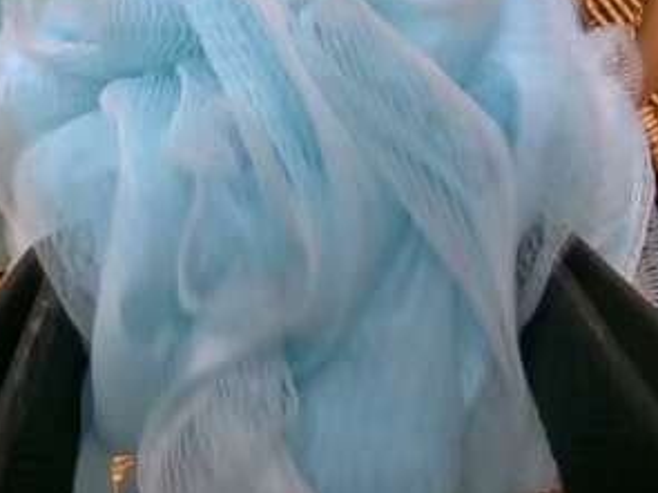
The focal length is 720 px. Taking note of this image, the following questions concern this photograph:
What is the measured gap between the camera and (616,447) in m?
0.09

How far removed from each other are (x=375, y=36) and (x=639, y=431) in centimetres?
5.5

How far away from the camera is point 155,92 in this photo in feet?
0.31

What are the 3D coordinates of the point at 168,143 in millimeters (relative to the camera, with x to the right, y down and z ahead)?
(-21, -13, 90)

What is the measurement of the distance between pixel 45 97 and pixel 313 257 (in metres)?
0.05

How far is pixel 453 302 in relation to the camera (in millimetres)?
96

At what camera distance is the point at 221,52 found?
0.302 ft

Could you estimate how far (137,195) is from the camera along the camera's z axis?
8.9 centimetres

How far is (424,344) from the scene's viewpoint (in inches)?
3.72

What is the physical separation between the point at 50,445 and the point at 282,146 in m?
0.05

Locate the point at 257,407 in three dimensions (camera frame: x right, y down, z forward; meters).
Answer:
(-0.009, 0.020, 0.091)

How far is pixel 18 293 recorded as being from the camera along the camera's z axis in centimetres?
9.1

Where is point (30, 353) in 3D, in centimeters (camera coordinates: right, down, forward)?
(-3.6, 1.3, 8.3)

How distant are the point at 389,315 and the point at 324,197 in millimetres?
18

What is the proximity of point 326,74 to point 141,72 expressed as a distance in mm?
26

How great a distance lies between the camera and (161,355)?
91mm

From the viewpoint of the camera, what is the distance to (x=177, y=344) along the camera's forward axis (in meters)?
0.09

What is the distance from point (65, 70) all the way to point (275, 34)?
0.103 ft
